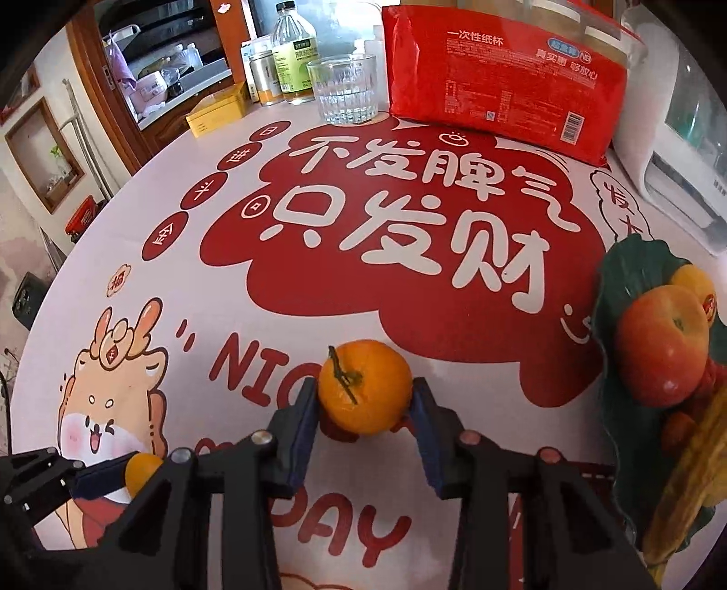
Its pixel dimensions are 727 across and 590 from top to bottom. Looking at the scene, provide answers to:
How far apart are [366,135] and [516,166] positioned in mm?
159

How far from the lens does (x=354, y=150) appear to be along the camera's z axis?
240mm

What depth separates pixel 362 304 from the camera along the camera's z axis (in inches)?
6.04

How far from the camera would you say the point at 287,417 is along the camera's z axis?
89mm

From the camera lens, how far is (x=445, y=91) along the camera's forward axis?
216 mm

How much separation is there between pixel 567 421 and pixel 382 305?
0.400ft

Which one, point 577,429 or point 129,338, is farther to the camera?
point 129,338

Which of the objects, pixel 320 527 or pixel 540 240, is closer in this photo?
pixel 320 527

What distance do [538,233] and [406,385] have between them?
15.6cm

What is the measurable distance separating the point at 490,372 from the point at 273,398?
110 mm

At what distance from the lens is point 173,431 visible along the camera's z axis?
4.86 inches

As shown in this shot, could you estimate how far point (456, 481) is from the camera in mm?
64

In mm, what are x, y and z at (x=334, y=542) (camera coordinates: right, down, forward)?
(-14, 105, 94)

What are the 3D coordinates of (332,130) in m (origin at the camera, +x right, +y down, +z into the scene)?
(-0.038, -0.212, 0.273)

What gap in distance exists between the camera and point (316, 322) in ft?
0.494

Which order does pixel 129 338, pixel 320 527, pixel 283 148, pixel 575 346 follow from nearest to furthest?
pixel 320 527 < pixel 575 346 < pixel 129 338 < pixel 283 148

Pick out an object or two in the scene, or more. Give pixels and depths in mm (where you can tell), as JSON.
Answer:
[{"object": "cartoon tablecloth", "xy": [409, 227], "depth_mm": 180}, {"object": "stemmed orange", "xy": [364, 386], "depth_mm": 98}, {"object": "glass tumbler", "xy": [346, 89]}, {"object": "red apple", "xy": [664, 345]}, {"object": "dark green leaf-shaped plate", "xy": [623, 282]}, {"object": "yellow tin", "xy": [218, 114], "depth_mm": 334}]

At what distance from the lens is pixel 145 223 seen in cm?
23.3
